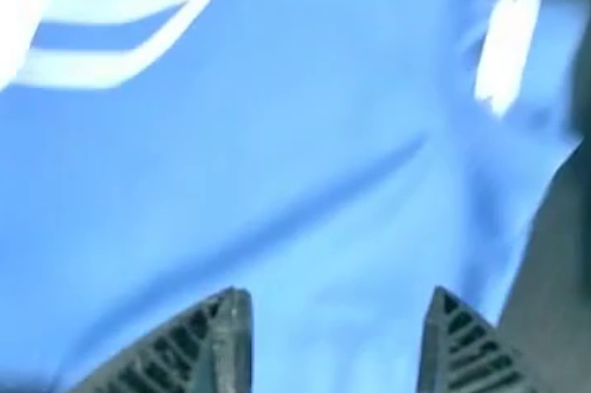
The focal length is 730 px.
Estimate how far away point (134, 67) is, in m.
0.25
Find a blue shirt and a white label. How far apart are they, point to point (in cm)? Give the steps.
Blue shirt: at (61, 111), depth ≈ 24.6 cm
White label: at (515, 13), depth ≈ 24.9 cm
Difference across the image ≈ 15.6 cm
Depth difference = 24.9 - 24.6 = 0.3 cm
Straight-line distance = √(difference across the image² + depth difference²) = √(15.6² + 0.3²) = 15.6 cm
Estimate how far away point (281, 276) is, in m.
0.26
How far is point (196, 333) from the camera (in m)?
0.12
